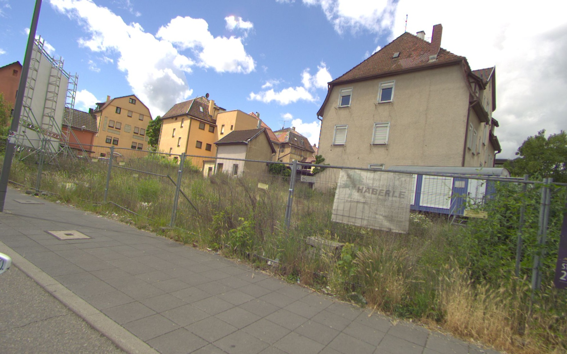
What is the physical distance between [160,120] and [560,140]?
61.1 metres

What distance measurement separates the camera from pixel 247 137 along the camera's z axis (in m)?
25.7

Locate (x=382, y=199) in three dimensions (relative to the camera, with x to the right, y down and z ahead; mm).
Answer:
(1525, 218, 4528)

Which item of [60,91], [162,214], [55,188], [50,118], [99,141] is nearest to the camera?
[162,214]

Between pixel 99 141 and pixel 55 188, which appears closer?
pixel 55 188

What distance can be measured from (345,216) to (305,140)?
68054 mm

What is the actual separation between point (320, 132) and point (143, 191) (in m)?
16.9

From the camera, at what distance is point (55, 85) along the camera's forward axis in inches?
763

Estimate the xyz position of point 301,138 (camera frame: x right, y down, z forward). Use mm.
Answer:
(4172, -10943, 71035)

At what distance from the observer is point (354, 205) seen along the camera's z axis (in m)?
4.64

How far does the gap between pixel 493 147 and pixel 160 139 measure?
50.7 metres

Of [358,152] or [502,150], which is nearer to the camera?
[358,152]

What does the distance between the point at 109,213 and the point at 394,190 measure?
8013mm

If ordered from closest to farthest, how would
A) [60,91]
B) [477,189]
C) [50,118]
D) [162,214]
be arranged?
[162,214] → [477,189] → [50,118] → [60,91]

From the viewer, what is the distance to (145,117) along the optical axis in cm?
6339

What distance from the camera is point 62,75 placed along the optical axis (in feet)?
66.5

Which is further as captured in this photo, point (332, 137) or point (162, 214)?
point (332, 137)

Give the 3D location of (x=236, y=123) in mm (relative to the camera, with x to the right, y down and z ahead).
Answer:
(-7825, -9595, 47089)

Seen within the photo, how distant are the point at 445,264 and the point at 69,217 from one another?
9.01m

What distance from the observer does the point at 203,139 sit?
162ft

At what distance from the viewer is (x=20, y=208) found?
25.5ft

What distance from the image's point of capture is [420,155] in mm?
18913

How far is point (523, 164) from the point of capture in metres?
33.6
